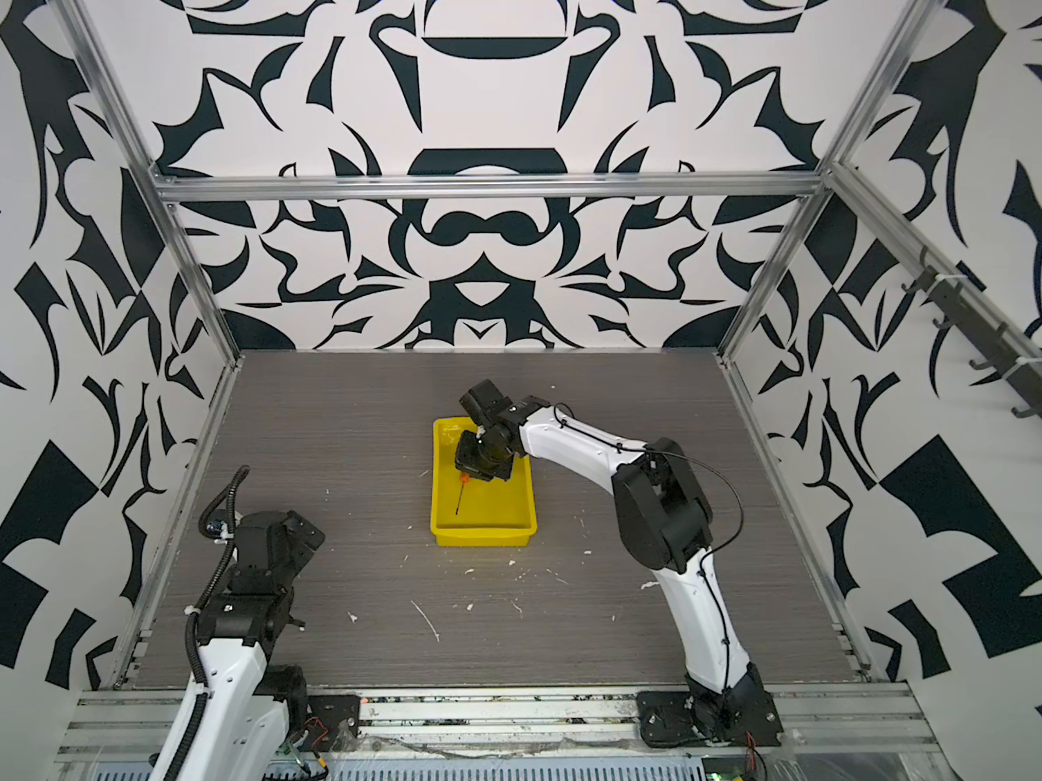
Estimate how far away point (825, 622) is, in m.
0.858
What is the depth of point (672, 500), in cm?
60.7
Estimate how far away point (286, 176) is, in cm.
95.2
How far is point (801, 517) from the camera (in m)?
1.020
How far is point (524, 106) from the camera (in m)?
0.865
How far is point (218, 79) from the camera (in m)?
0.831
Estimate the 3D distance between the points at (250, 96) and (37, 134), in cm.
30.4
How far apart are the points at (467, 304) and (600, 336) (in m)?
0.333
